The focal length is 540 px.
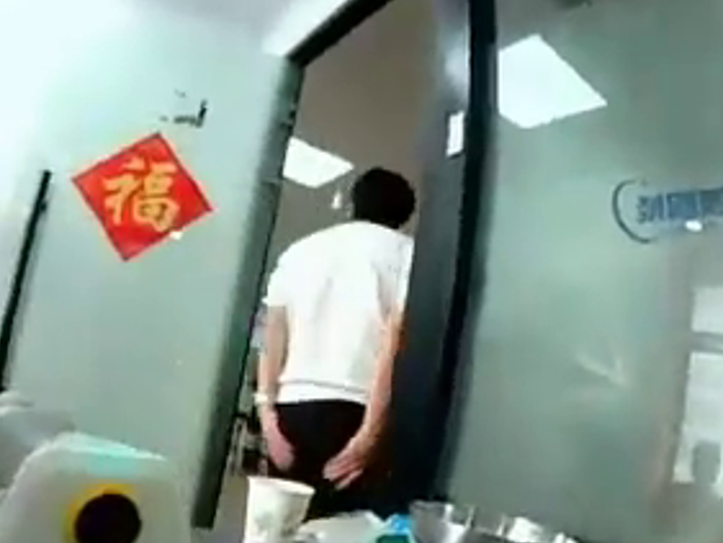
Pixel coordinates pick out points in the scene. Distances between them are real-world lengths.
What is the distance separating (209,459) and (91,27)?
159.0 cm

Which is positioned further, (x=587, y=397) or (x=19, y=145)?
(x=19, y=145)

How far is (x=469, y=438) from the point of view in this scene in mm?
868

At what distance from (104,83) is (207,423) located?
1.217m

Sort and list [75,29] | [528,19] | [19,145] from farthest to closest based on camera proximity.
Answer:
[75,29] → [19,145] → [528,19]

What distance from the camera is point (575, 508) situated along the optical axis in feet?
2.190

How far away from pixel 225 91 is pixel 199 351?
36.76 inches

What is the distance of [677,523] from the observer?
54.0cm

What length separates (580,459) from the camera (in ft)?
2.271

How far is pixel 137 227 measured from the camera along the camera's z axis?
63.99 inches

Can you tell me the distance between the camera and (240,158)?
183.8 cm

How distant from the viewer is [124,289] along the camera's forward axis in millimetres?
1578

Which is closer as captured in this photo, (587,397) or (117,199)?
(587,397)

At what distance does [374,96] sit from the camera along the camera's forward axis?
158.1 cm

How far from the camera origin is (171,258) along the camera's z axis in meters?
1.667

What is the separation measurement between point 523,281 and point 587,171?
0.703ft

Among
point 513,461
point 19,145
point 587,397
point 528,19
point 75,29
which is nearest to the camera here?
point 587,397

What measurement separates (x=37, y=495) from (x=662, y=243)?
0.766 metres

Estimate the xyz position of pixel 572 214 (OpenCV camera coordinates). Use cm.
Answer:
(33.7, -10.4, 82.4)

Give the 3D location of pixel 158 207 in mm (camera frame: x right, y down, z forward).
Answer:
(-636, -226, 1669)

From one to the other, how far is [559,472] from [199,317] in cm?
127.6

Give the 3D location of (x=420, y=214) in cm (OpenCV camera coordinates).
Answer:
(11.7, -11.1, 105.3)

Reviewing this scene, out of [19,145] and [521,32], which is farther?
[19,145]
